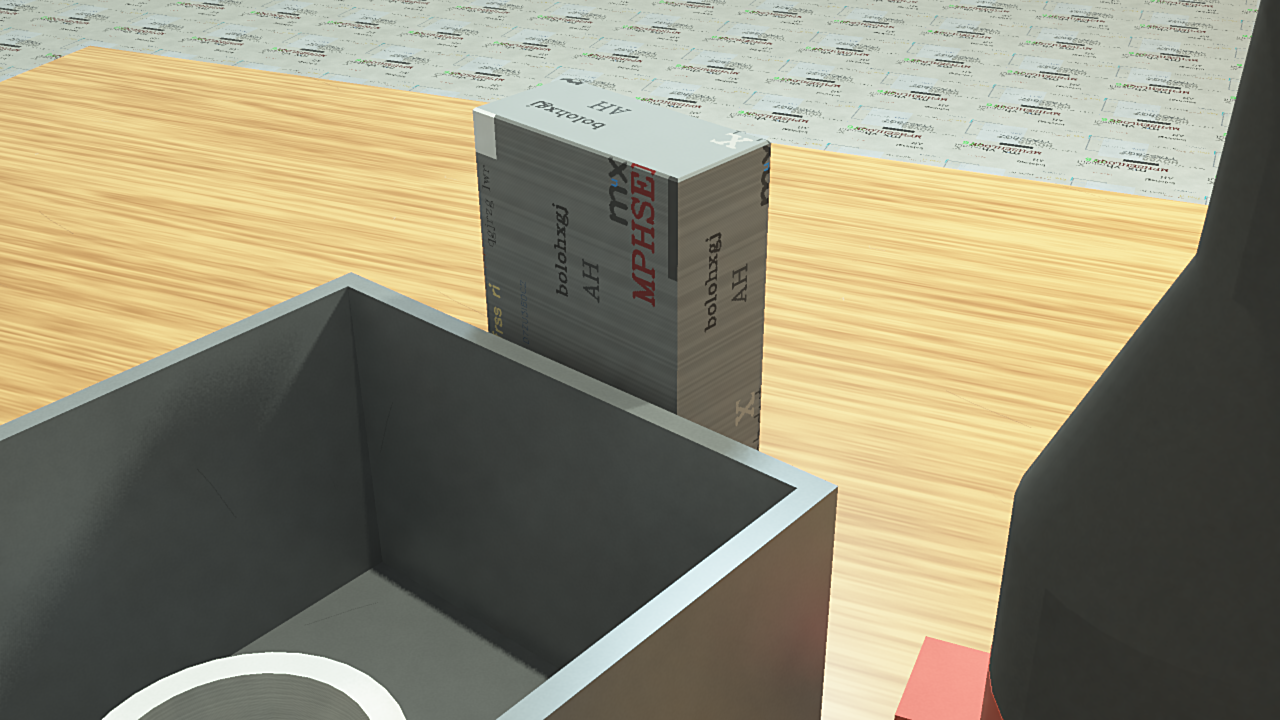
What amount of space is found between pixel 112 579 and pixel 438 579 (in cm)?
11.7

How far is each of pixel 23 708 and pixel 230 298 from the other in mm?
332

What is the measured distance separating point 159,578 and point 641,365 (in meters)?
0.17

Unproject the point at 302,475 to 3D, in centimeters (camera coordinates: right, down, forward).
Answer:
(-11.7, 4.0, 49.0)

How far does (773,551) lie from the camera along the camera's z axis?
0.36 meters

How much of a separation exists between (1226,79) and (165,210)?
10.748ft

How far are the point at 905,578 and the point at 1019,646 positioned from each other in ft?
0.94

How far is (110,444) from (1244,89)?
1.105ft

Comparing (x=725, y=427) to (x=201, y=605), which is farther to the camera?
(x=201, y=605)

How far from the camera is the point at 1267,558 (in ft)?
0.69

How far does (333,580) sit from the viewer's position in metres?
0.52

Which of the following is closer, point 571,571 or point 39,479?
point 39,479

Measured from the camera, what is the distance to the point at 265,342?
459 millimetres

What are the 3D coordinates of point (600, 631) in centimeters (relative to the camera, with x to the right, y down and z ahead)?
(-1.3, 8.8, 45.9)

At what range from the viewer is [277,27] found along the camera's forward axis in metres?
3.99

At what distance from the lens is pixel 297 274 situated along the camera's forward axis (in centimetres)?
75.7

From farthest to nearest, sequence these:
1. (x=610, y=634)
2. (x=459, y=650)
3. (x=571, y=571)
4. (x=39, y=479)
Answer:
(x=459, y=650), (x=571, y=571), (x=39, y=479), (x=610, y=634)

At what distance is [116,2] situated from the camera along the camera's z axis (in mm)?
4230

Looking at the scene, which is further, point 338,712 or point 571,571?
point 571,571

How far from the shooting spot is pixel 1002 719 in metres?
0.26

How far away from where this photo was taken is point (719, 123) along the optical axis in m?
3.30

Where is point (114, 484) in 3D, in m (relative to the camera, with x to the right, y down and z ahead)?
(-0.160, 0.038, 0.431)

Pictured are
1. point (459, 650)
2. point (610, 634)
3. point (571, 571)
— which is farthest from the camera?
point (459, 650)
